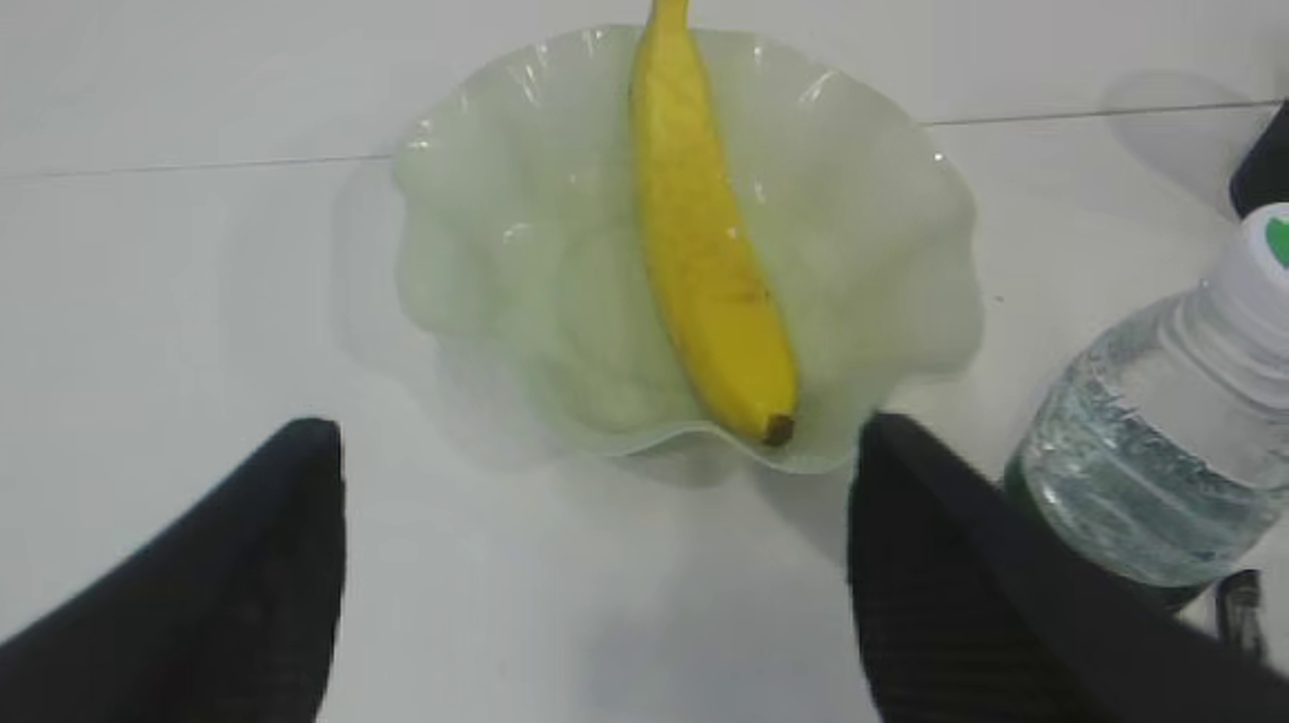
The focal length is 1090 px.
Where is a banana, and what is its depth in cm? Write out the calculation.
Pixel: (706, 219)
Edge pixels: (639, 224), (738, 198)
Span in pixels = √((738 − 639)² + (224 − 198)²) = 102 px
Real span ≈ 4.1 cm
Distance = focal length × real span / span in pixels = 1090 × 4.1 / 102 = 43.8 cm
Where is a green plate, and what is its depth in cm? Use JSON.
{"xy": [891, 219], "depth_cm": 43.1}
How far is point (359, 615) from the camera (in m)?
0.348
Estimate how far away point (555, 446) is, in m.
0.393
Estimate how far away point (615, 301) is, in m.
0.438
